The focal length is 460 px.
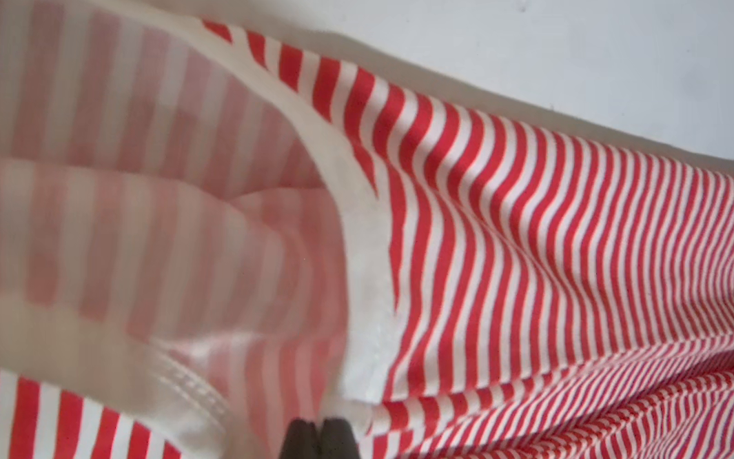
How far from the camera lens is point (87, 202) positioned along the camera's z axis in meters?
0.086

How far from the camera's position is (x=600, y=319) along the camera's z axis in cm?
22.2

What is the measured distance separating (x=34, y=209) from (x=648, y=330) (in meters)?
0.269

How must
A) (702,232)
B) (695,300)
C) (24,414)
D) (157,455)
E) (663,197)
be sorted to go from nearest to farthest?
(24,414) < (157,455) < (663,197) < (702,232) < (695,300)

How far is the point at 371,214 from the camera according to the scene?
0.380 ft

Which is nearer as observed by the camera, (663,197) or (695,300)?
(663,197)

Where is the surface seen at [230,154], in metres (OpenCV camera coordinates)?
(-0.031, -0.016, 0.100)

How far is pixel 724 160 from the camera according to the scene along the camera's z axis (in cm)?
22.7

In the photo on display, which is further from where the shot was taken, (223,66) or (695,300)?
(695,300)

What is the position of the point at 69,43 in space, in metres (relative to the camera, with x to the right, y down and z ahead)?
(-0.053, -0.031, 0.075)

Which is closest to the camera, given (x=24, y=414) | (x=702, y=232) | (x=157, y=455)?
(x=24, y=414)

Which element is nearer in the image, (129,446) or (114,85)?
(114,85)

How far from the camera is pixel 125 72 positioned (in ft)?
0.268

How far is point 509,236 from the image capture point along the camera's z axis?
0.544 feet

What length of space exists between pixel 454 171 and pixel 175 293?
82mm

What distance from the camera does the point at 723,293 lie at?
0.294m

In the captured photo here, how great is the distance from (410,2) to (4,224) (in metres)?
0.098

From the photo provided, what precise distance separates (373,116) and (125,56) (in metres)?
0.058

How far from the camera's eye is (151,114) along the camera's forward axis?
0.088m

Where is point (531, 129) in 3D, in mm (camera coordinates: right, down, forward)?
(49, -29, 145)

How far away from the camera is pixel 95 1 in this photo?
0.074 metres

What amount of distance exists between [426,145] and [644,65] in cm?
9.4

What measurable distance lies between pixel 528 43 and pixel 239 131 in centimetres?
8.8
